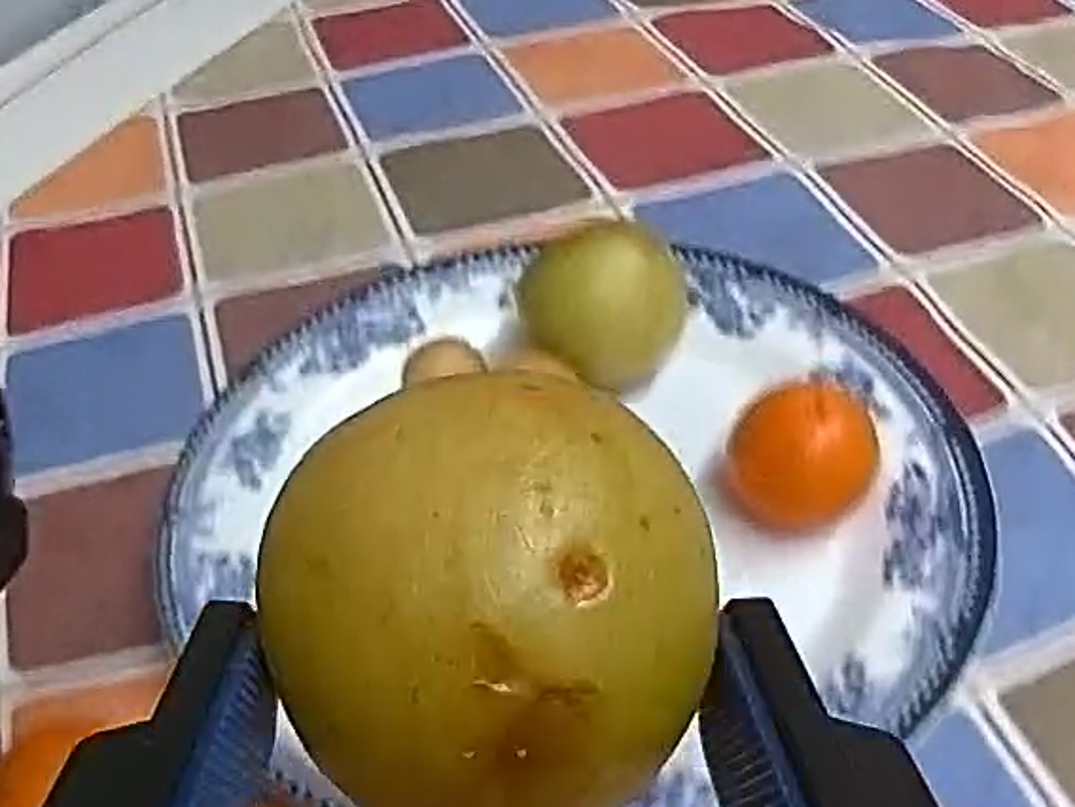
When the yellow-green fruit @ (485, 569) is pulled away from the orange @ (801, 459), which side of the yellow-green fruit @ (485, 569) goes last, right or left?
right

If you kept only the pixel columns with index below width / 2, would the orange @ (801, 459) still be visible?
no

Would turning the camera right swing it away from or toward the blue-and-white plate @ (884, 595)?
toward

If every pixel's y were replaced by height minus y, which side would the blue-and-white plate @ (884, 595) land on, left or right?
right

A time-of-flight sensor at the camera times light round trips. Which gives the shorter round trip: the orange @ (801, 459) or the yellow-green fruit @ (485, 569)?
the yellow-green fruit

